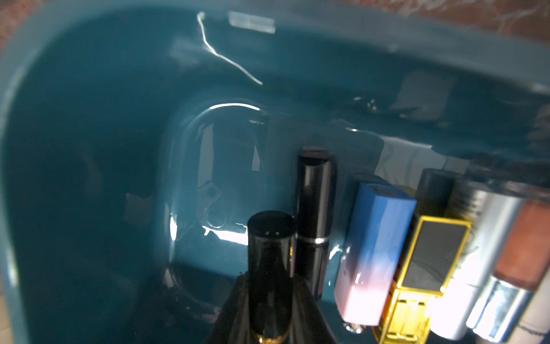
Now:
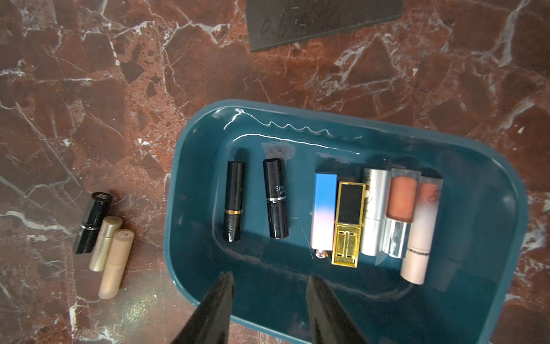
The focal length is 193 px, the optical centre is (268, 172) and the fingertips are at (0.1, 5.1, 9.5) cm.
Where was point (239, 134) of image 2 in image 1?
[212, 101]
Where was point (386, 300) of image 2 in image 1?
out of view
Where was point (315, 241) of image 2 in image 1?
[352, 311]
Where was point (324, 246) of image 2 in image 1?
[366, 319]
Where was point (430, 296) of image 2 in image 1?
out of view
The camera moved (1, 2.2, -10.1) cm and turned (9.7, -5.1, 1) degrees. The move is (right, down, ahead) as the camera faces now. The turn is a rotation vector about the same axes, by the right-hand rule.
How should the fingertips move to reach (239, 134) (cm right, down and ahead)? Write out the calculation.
Same point in image 1: (212, 101)
Lens distortion: small
Corrected for the turn = (212, 101) rotated by (-9.7, 5.1, -1) degrees = (231, 138)
Shift in x = 231 - 239 = -8 px, too small to triangulate
Depth ≈ 20.4 cm
Right of the camera ≈ -3.0 cm
Down from the camera ≈ -3.8 cm
Offset = (right, down, depth) - fingertips = (-3.0, -3.8, 20.4) - (0.1, 5.1, 9.5) = (-3.1, -8.9, 10.9) cm
If I closed now, would that point be between the fingertips? no
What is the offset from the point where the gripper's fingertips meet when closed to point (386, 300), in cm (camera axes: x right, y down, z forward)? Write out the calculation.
Same point in image 1: out of view, so can't triangulate
Depth ≈ 19.3 cm
Right of the camera ≈ 11.8 cm
Down from the camera ≈ 11.9 cm
Offset = (right, down, depth) - fingertips = (11.8, 11.9, 19.3) - (0.1, 5.1, 9.5) = (11.7, 6.8, 9.8) cm
If I closed now, would that point be between the fingertips? no
